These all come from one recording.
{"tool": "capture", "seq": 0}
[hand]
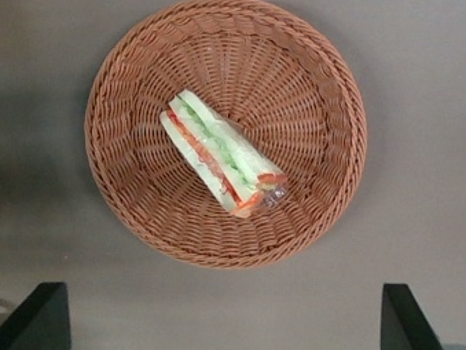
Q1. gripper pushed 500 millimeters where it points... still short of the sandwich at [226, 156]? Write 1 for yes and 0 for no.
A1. 0

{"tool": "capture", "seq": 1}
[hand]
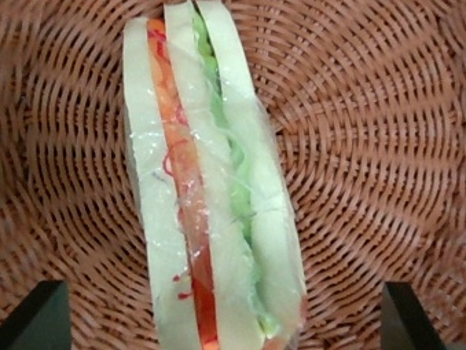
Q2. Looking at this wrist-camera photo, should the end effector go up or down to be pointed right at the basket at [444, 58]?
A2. I'd say up.

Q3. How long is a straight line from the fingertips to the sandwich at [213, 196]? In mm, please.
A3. Close to 32 millimeters.

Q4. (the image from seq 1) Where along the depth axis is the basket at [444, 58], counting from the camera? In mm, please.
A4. Approximately 258 millimeters.

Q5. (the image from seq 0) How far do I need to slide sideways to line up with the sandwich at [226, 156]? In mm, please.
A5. Probably 27 millimeters to the left.

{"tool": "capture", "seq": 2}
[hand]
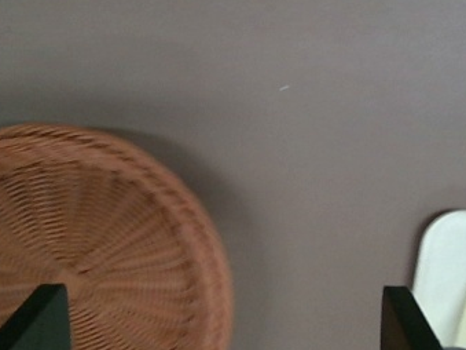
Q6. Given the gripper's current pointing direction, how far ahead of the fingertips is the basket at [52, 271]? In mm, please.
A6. 292 millimeters forward.

